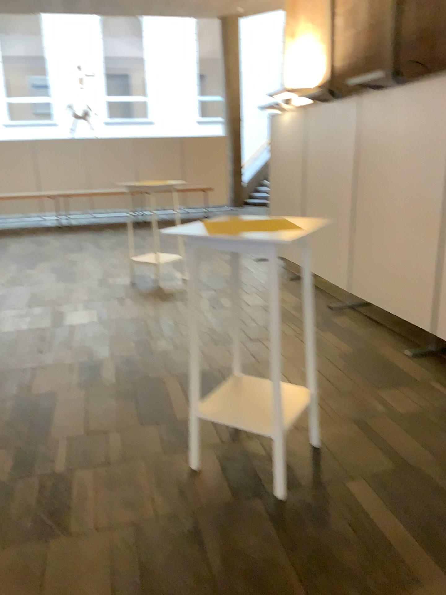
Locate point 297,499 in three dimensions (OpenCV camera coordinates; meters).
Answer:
(0.33, 0.91, 2.20)

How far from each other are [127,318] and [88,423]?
1914mm

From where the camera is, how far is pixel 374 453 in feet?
8.27

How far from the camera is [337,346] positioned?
3.90 m

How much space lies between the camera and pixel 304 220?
2176 mm

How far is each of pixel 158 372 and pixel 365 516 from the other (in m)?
1.86

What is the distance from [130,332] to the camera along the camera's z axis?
4.37m

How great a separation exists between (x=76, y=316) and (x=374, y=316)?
9.27 ft

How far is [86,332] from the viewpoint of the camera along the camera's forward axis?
4391mm

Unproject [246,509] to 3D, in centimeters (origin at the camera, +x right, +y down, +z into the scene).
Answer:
(10, 93, 215)

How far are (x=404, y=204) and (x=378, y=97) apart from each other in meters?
0.95

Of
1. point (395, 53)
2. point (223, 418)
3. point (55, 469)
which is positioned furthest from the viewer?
point (395, 53)

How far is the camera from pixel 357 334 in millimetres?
4133

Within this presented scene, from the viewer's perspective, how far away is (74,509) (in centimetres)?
219

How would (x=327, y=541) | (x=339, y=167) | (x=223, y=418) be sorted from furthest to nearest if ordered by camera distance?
(x=339, y=167), (x=223, y=418), (x=327, y=541)

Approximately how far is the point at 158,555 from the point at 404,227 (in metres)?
3.02

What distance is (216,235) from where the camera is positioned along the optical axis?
216 centimetres

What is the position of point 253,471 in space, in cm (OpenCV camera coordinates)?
(14, 86, 240)

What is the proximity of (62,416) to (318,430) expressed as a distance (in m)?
1.52

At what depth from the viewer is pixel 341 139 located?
15.4 feet

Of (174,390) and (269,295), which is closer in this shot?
(269,295)

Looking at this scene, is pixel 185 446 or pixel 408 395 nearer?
pixel 185 446

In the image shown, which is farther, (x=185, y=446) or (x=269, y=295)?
(x=185, y=446)
